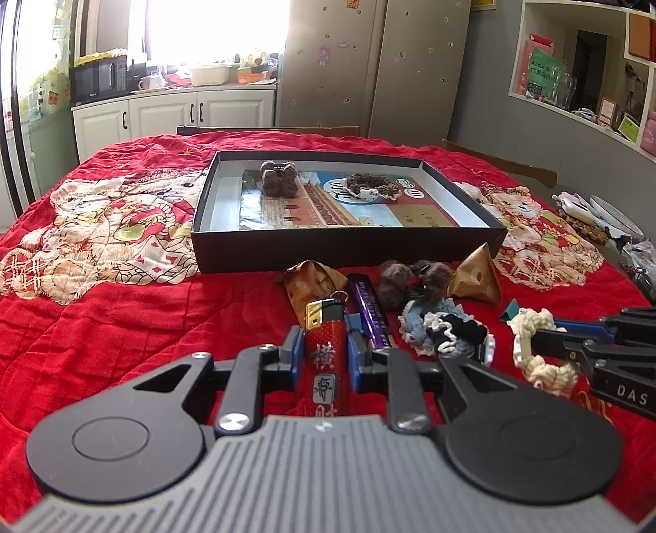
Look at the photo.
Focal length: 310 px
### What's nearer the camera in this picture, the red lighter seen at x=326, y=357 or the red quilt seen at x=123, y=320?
I'd say the red lighter.

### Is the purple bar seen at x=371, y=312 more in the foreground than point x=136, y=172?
yes

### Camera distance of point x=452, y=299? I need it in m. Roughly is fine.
The camera is 0.25 m from point x=452, y=299.

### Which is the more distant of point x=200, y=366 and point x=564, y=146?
That's point x=564, y=146.

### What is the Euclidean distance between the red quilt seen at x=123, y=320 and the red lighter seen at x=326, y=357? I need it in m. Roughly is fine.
roughly 0.16 m

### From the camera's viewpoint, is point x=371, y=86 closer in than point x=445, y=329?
no

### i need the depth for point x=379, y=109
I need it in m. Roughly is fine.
Maybe 1.36 m.

